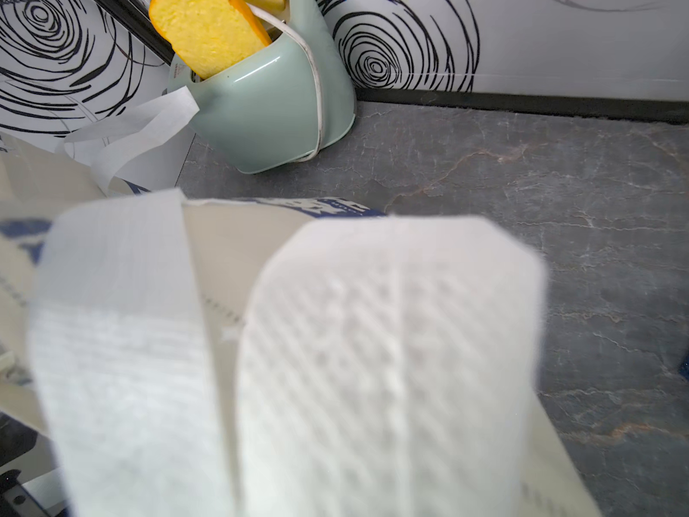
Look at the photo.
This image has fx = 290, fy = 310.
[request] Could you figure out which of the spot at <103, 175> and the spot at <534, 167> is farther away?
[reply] The spot at <534, 167>.
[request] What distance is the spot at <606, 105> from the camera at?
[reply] About 34.0 cm.
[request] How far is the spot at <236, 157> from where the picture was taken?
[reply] About 45.7 cm.
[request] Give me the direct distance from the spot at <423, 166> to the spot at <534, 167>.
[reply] About 13.1 cm.
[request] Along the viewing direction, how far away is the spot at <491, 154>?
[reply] About 36.5 cm.
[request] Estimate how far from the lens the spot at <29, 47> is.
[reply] About 44.3 cm.
